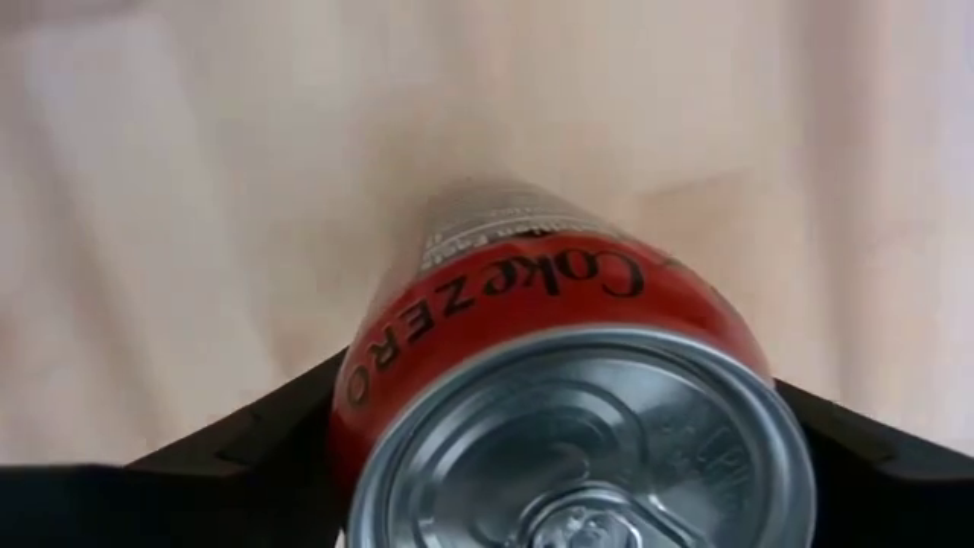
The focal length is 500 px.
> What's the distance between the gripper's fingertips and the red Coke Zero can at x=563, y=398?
Around 1.8in, I'd say.
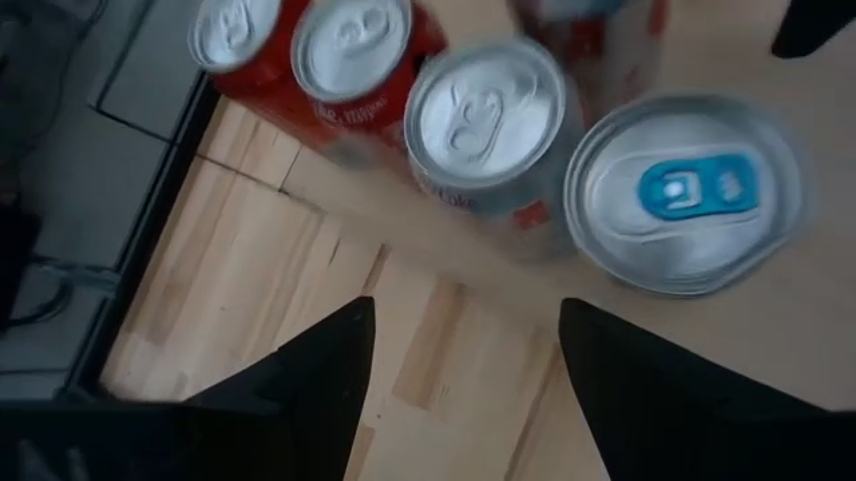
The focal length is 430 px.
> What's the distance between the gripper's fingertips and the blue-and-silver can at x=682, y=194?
Around 2.5in, I'd say.
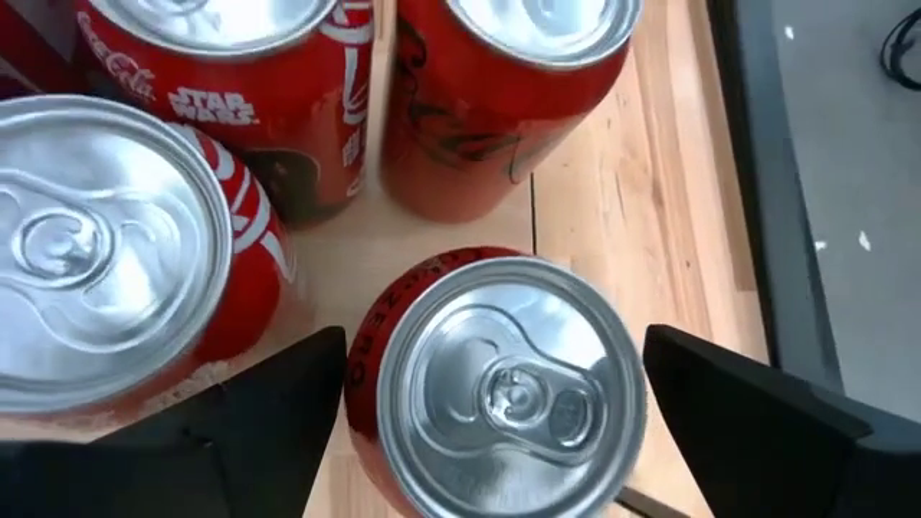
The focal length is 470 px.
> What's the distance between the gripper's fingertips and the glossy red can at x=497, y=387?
Around 1.0in, I'd say.
